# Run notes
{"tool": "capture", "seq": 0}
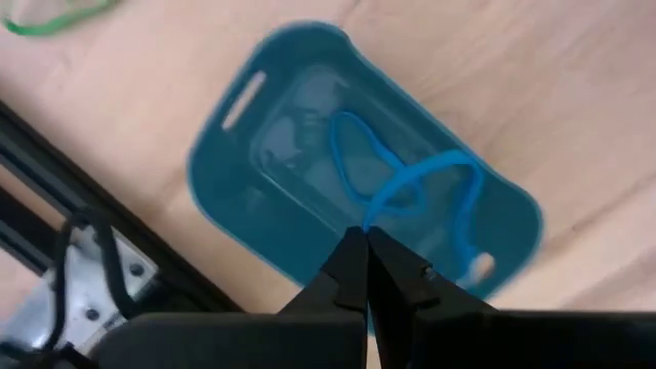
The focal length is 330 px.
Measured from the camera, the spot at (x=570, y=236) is 21.1 centimetres away.
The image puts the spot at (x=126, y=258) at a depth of 21.1 centimetres.
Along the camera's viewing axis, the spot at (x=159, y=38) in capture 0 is 19.0 centimetres out.
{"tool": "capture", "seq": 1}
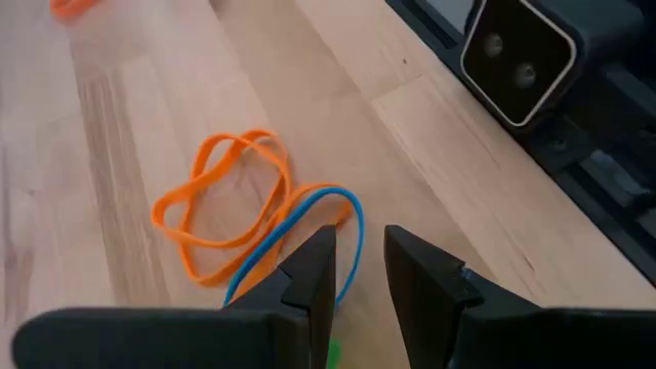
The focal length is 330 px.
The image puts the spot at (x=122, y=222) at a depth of 15.3 centimetres.
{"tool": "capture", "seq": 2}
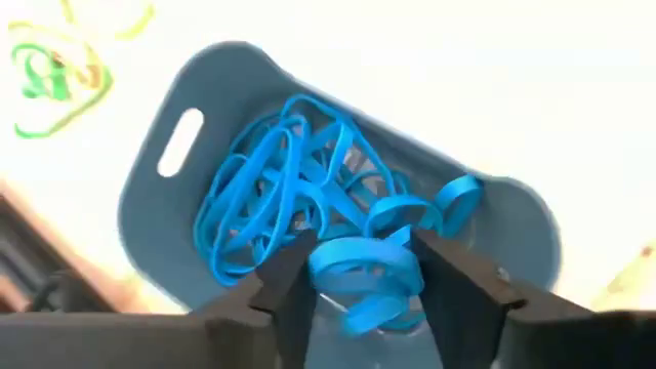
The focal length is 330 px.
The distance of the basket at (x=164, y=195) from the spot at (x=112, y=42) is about 12.7 centimetres.
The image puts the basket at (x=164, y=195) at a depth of 15.1 centimetres.
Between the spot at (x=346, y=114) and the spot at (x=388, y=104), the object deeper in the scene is the spot at (x=388, y=104).
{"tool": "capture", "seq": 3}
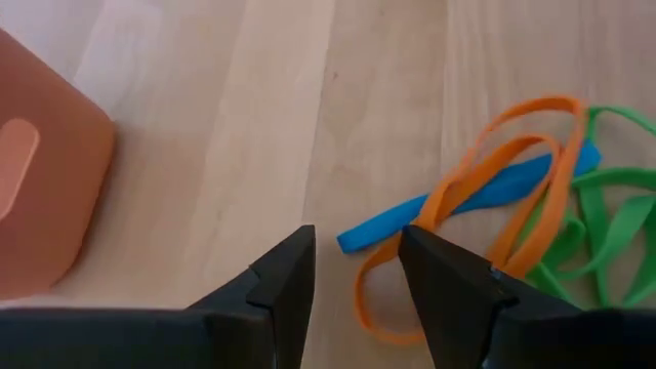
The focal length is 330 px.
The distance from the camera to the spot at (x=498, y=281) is 6.8 centimetres.
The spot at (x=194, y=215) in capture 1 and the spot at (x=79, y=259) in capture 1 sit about 5.5 centimetres from each other.
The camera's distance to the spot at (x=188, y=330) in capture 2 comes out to 3.5 centimetres.
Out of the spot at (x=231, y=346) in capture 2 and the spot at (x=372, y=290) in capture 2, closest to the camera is the spot at (x=231, y=346) in capture 2.
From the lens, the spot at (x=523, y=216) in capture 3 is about 9.8 centimetres away.
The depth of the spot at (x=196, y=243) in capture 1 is 13.7 centimetres.
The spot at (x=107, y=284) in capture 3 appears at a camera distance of 13.1 centimetres.
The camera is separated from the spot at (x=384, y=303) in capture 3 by 10.5 centimetres.
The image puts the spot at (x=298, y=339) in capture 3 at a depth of 8.0 centimetres.
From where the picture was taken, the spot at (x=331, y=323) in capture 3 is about 10.7 centimetres away.
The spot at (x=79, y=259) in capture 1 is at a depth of 14.8 centimetres.
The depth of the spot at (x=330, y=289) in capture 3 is 11.0 centimetres.
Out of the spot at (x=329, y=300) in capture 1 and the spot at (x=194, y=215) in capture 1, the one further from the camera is the spot at (x=194, y=215) in capture 1.
